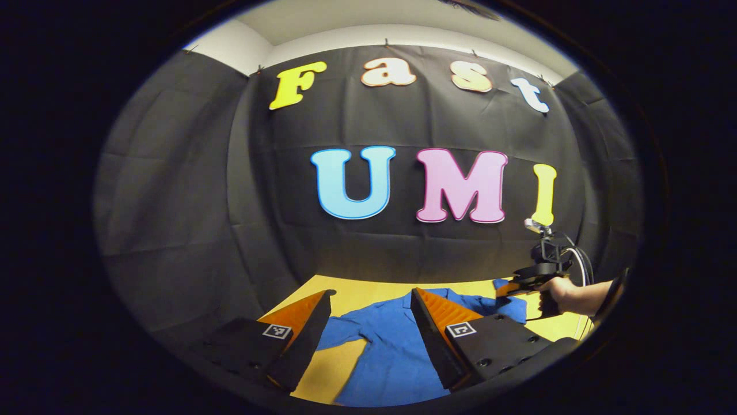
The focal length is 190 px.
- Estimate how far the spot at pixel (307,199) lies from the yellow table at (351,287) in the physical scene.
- 46.1 cm
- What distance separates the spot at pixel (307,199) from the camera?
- 75.2 cm
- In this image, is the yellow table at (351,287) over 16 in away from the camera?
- Yes
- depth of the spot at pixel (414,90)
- 59.0 cm
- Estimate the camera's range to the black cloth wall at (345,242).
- 76.0 cm
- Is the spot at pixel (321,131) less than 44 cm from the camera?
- No
